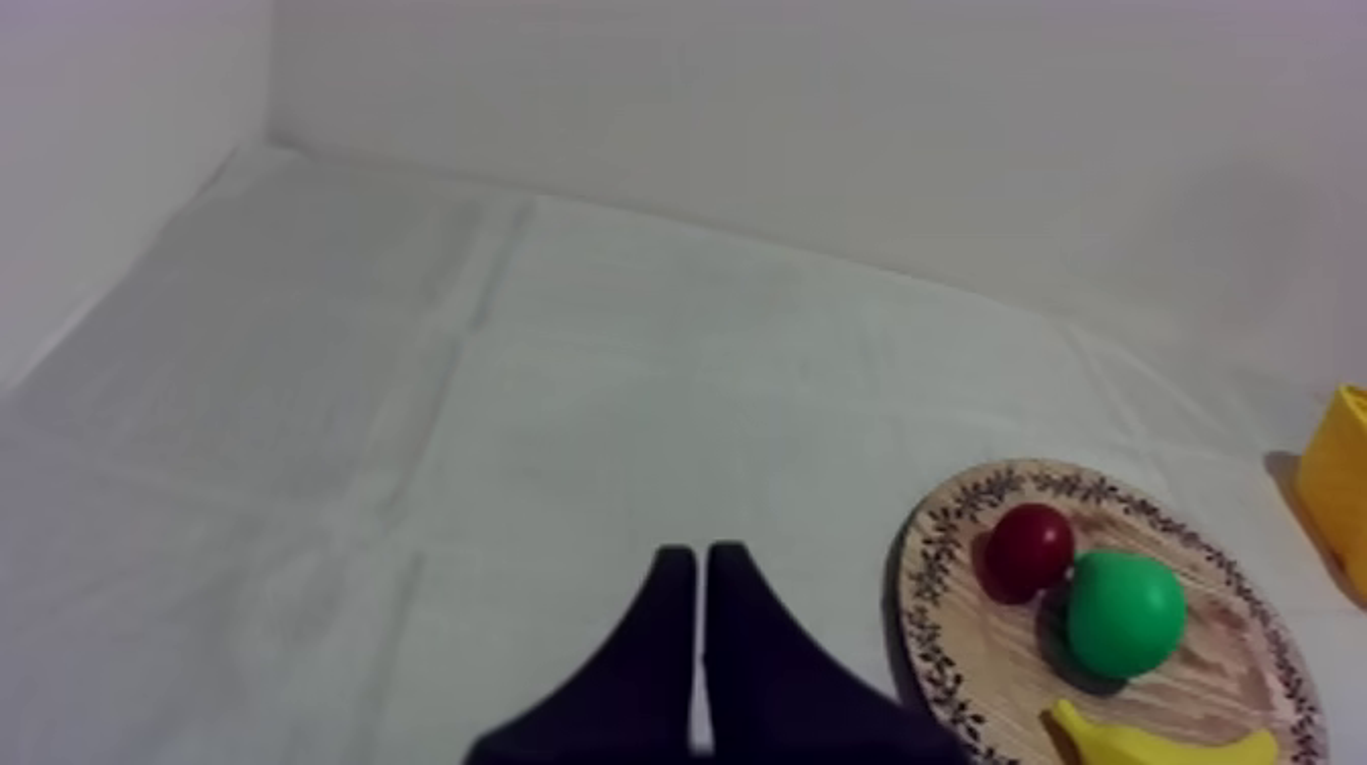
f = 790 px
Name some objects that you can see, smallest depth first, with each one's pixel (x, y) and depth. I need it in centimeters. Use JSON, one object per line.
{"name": "green ball", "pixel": [1125, 611], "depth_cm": 34.3}
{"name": "round wooden plate", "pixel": [991, 672], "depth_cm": 35.2}
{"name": "dark red ball", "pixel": [1030, 550], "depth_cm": 38.2}
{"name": "yellow box", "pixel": [1331, 477], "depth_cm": 54.6}

